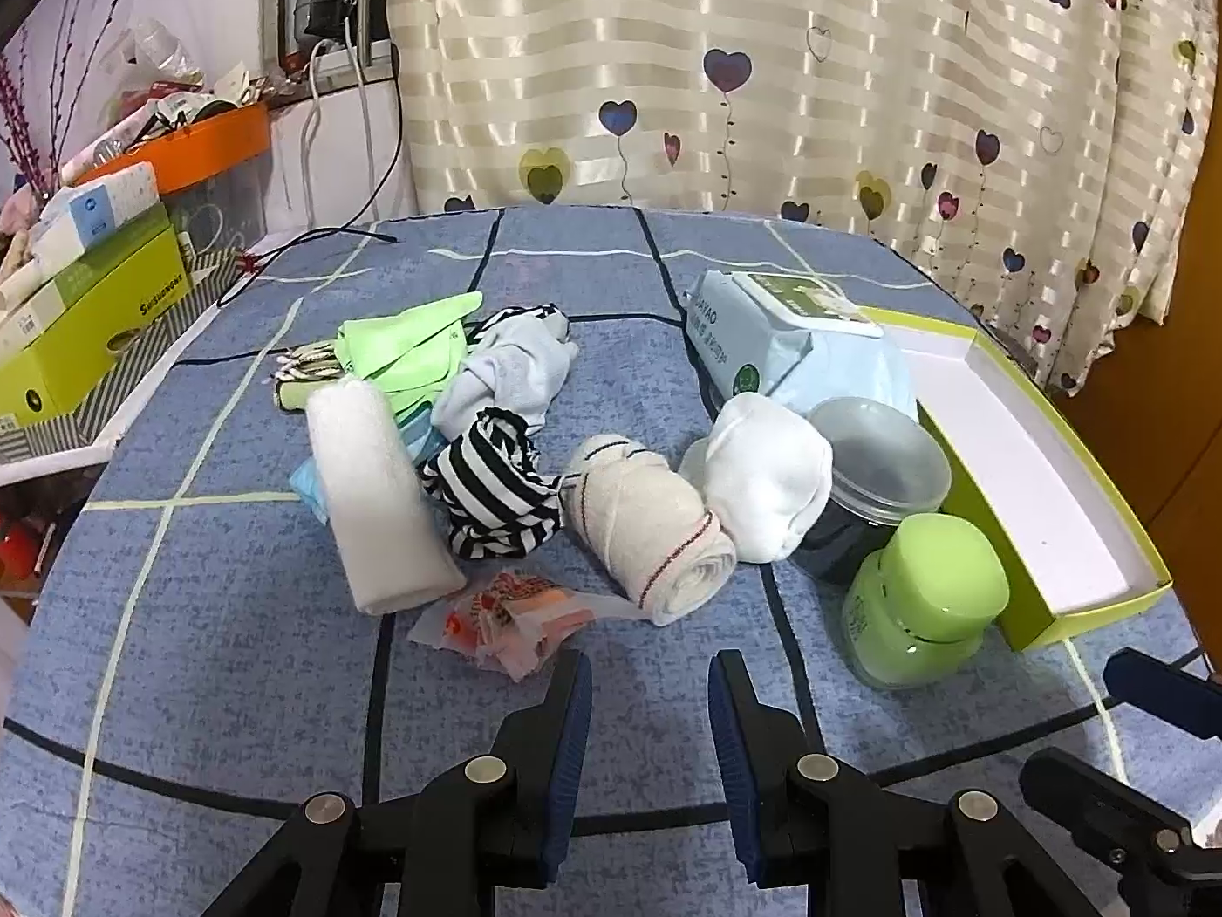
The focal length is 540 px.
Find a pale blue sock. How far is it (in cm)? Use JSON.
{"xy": [514, 373], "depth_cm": 25.2}
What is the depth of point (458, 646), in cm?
17.9
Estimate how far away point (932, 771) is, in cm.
17.8
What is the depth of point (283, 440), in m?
0.265
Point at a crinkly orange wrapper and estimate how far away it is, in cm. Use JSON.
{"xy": [518, 622], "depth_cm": 16.7}
